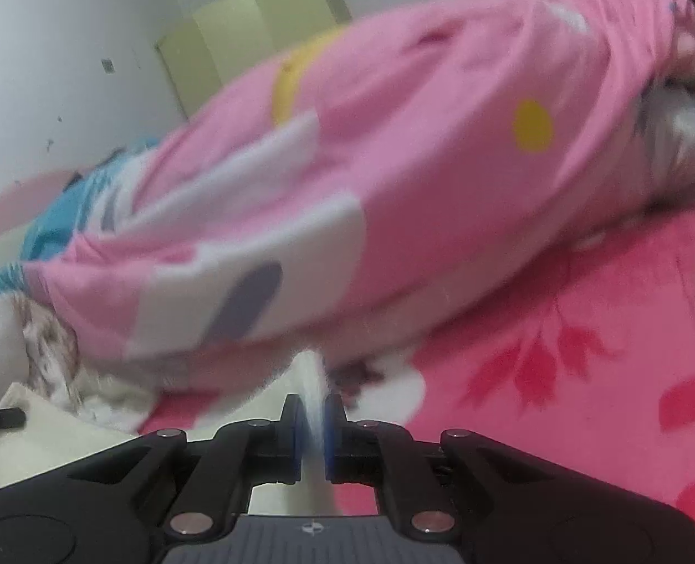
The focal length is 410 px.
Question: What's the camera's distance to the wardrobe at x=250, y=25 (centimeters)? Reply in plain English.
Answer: Looking through the camera, the wardrobe at x=250, y=25 is about 177.6 centimeters away.

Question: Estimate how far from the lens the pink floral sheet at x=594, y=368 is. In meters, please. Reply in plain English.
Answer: Along the camera's viewing axis, the pink floral sheet at x=594, y=368 is 0.271 meters out.

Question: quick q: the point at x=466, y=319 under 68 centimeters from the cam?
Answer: yes

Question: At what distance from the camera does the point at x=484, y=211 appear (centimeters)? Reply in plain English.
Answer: Seen from the camera, the point at x=484, y=211 lies at a depth of 33.7 centimeters.

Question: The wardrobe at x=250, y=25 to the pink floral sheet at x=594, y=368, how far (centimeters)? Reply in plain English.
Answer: The segment joining the wardrobe at x=250, y=25 and the pink floral sheet at x=594, y=368 has a length of 214.1 centimeters.

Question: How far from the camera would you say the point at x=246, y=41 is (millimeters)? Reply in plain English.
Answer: Relative to the camera, the point at x=246, y=41 sits at a depth of 1816 millimeters.

